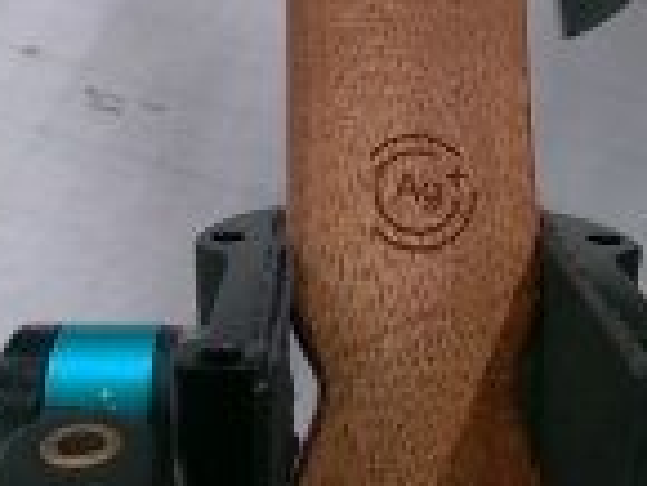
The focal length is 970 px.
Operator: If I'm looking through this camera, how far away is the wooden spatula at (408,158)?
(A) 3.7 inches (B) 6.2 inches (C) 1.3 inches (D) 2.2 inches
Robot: A
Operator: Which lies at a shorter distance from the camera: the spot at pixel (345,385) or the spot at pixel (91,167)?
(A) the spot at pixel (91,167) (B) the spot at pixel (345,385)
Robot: B
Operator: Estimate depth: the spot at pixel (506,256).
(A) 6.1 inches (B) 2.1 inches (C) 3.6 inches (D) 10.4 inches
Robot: C
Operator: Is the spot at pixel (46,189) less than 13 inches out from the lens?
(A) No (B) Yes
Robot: B
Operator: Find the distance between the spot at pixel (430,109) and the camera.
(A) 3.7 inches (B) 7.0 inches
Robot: A
